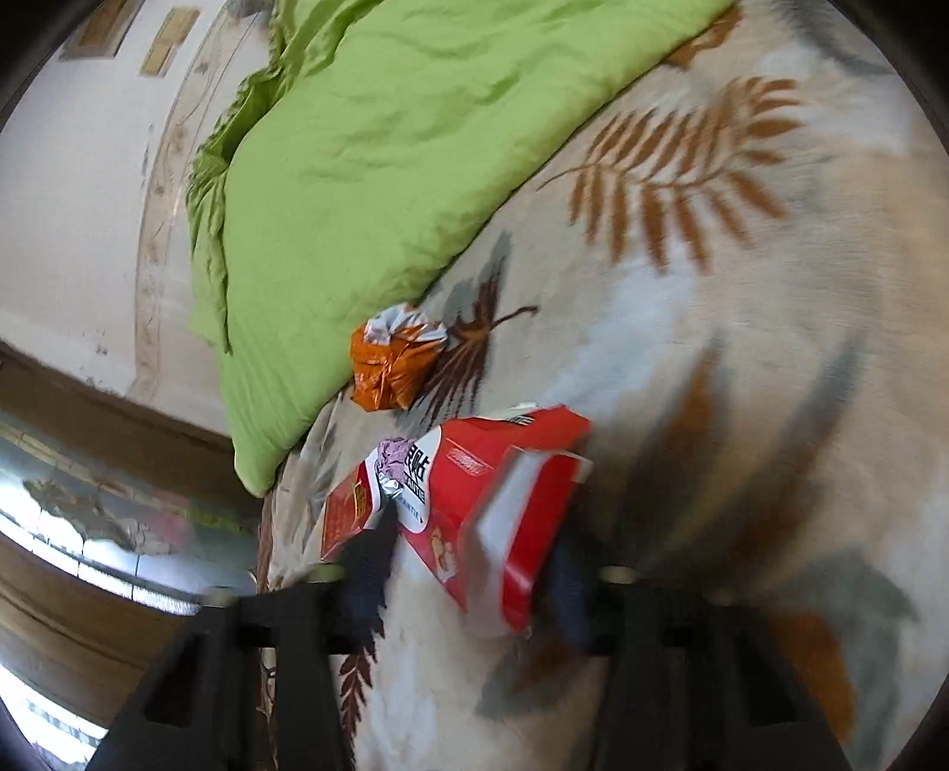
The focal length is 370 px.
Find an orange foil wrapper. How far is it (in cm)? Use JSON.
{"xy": [393, 351], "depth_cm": 23.2}
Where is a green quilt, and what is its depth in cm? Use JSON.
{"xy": [357, 162], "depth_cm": 29.0}
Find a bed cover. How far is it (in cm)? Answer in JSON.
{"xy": [723, 274], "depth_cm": 9.3}
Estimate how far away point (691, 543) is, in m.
0.08
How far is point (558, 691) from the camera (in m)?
0.09
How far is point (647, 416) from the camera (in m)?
0.11
